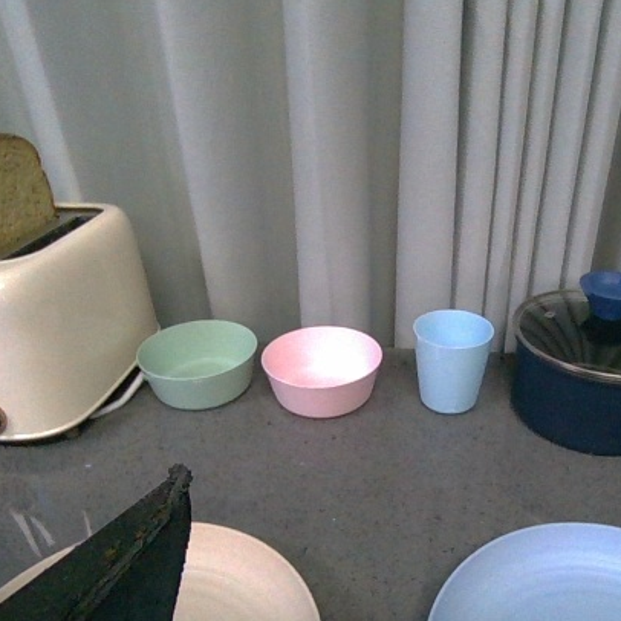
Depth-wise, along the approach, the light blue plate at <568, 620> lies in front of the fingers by 17.8 centimetres.
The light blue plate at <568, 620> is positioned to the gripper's right.
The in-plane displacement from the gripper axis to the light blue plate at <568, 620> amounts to 10.7 centimetres to the right and 27.0 centimetres down.
